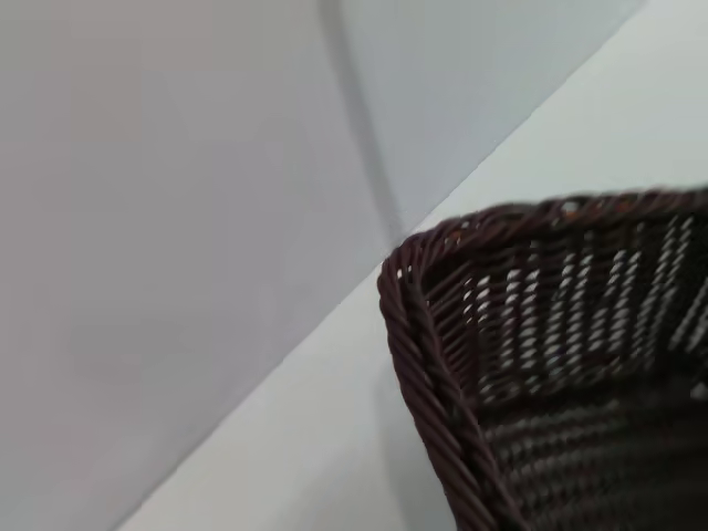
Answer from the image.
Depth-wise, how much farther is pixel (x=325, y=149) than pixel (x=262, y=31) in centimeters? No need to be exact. It's 6 cm deeper.
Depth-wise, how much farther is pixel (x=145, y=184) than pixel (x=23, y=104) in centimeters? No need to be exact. It's 5 cm deeper.
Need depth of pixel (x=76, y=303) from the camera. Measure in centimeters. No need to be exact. Somewhere near 32 cm.
